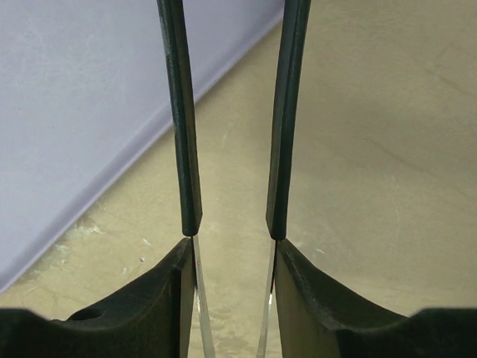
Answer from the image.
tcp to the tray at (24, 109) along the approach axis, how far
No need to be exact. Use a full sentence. The approach-axis offset between the TCP and the tray at (24, 109) is 7 centimetres.
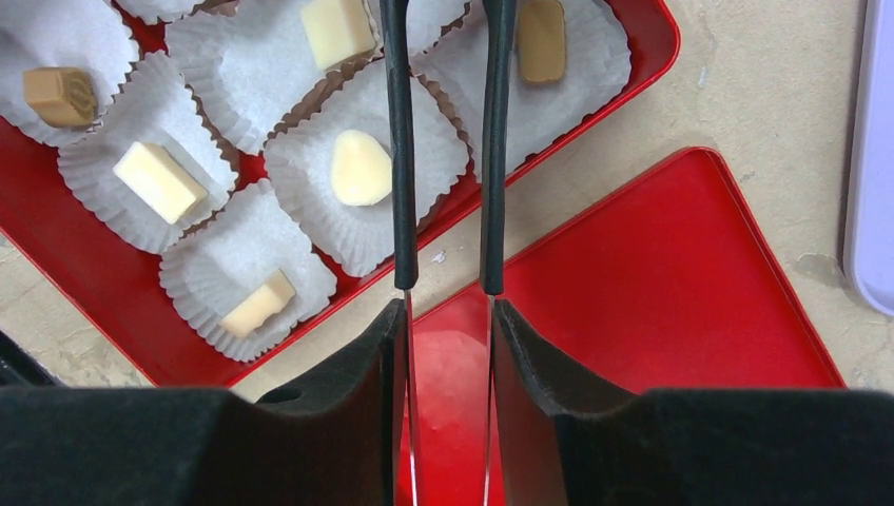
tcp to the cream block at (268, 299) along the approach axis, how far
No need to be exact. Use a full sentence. The approach-axis offset between the TCP and the cream block at (268, 299) is 4 centimetres.
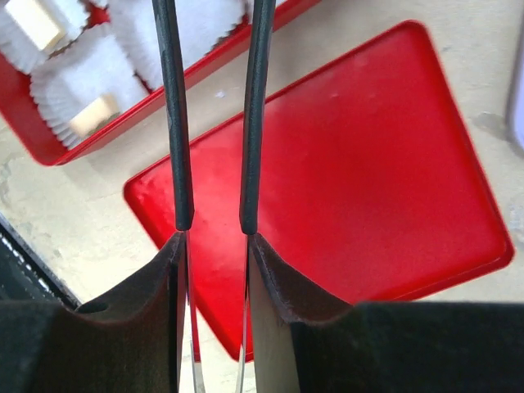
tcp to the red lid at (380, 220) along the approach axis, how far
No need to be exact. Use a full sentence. The approach-axis offset between the TCP and the red lid at (380, 220) is 8 centimetres.
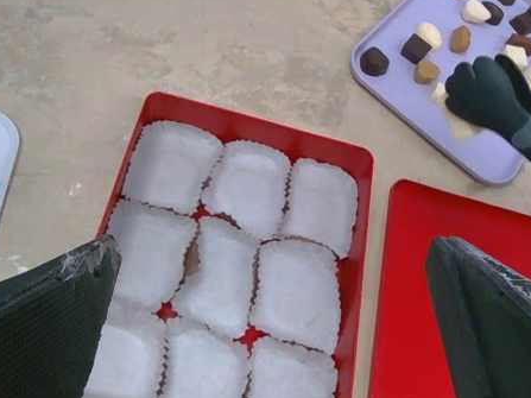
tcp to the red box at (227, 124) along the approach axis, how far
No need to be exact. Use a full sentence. The approach-axis offset between the TCP and the red box at (227, 124) is 24 centimetres.
